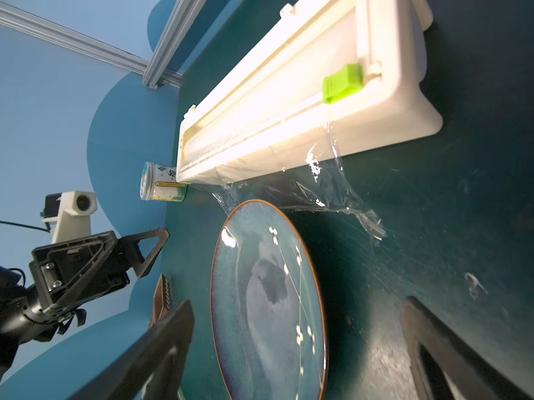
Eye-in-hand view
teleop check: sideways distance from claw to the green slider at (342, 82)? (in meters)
Right by 0.024 m
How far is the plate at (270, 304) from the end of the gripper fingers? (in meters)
About 0.173 m
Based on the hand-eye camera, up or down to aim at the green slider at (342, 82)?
Up
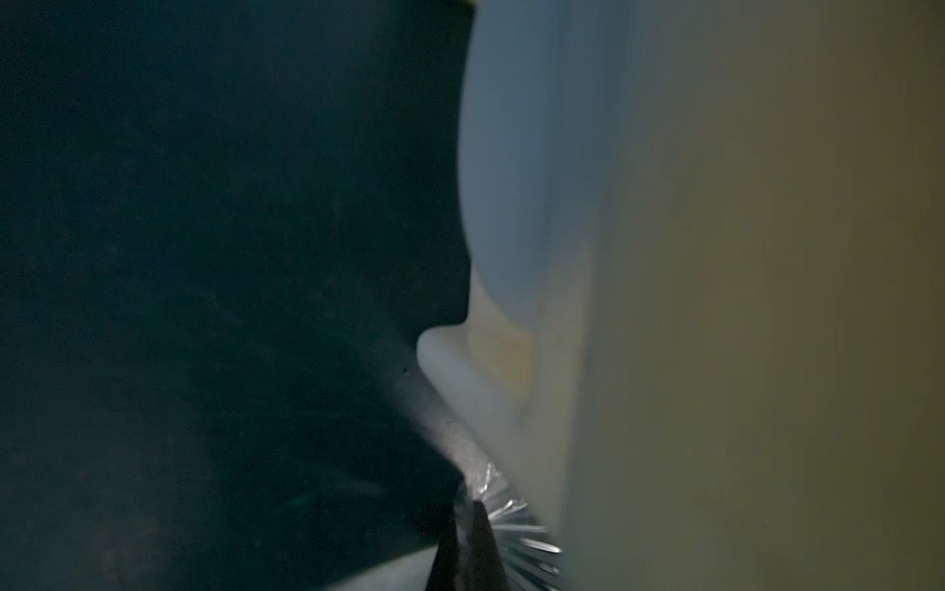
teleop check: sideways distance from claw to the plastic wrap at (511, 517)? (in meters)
Right by 0.013 m
